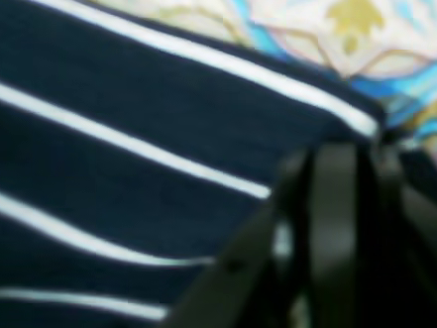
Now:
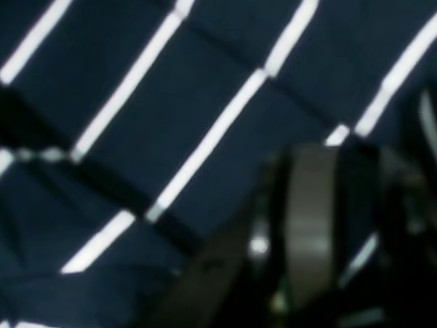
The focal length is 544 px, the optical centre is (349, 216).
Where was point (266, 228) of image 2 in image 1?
on the gripper
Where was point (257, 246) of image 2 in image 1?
on the gripper
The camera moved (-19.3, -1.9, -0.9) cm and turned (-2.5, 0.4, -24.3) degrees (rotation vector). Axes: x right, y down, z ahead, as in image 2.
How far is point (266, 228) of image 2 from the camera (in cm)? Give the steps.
In image 1: it moves with the camera, so can't triangulate
Depth by eye ≈ 9.6 cm
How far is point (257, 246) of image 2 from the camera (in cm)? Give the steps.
In image 1: it moves with the camera, so can't triangulate
Depth by eye ≈ 9.2 cm
